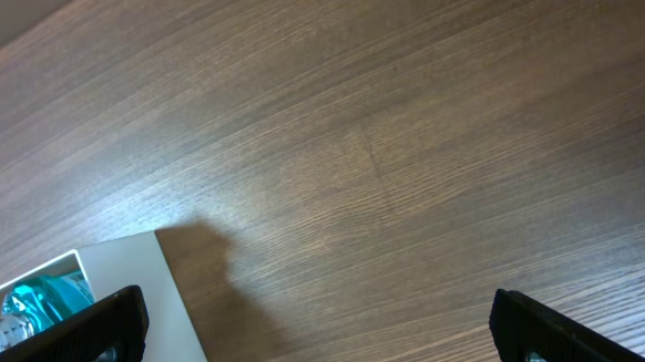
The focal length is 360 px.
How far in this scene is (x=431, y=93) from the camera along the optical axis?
340mm

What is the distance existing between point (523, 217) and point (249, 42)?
321 mm

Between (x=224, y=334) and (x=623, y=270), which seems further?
(x=224, y=334)

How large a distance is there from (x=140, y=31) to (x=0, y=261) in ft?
1.093

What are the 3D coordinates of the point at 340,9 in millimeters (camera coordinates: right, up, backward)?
(19, 173, -357)

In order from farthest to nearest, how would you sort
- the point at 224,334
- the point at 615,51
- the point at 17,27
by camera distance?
the point at 17,27, the point at 224,334, the point at 615,51

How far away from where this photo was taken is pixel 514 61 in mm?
324

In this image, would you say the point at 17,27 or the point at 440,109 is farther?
the point at 17,27

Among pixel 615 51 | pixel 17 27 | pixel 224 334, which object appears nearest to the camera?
pixel 615 51

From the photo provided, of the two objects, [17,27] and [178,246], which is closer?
[178,246]

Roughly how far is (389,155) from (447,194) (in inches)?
2.58

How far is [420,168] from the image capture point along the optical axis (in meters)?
0.343

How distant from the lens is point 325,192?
1.190ft

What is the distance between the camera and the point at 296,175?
36.9 centimetres

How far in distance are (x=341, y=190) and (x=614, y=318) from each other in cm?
26.6

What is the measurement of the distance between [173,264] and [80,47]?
27.9cm

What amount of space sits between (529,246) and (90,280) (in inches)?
15.09

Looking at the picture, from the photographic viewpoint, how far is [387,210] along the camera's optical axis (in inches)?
13.79

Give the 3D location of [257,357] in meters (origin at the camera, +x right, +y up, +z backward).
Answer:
(-0.068, -0.184, -0.380)

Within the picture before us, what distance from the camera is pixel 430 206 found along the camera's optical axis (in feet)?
1.121

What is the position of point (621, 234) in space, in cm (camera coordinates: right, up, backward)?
(26.1, -4.7, -30.8)

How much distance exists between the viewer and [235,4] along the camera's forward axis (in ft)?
1.248

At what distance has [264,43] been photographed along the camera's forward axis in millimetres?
374
